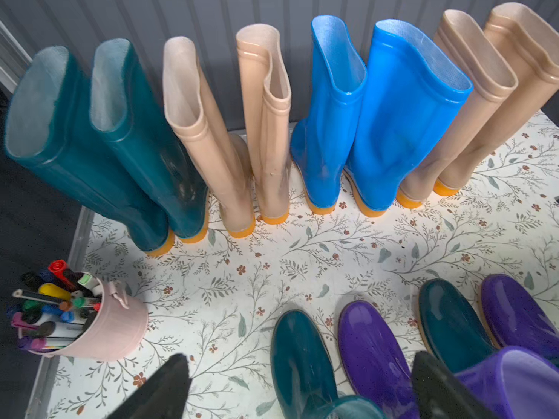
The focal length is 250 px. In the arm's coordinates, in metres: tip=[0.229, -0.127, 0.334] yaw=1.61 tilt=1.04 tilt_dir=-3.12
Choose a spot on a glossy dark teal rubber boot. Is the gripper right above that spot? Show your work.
Glossy dark teal rubber boot: at (297, 379)
Where the gripper would land: (295, 384)
Gap right in the image ≈ 0.003 m
Gap up in the image ≈ 0.005 m
Image right, in the arm's axes = (cos(yaw), sin(yaw)) = (cos(1.61), sin(1.61)) = (-0.039, 0.999)
Image up, in the arm's axes = (-sin(yaw), cos(yaw)) = (-0.999, -0.039)
Move = gap right × image right + gap up × image up = 0.003 × (-0.039, 0.999) + 0.005 × (-0.999, -0.039) = (-0.005, 0.003) m
New position = tip + move = (0.229, -0.127) + (-0.005, 0.003) = (0.224, -0.124) m
Length of the move = √((-0.005)² + 0.003²) = 0.006 m
Lined up (within 0.02 m)? 0.006 < 0.02, so yes
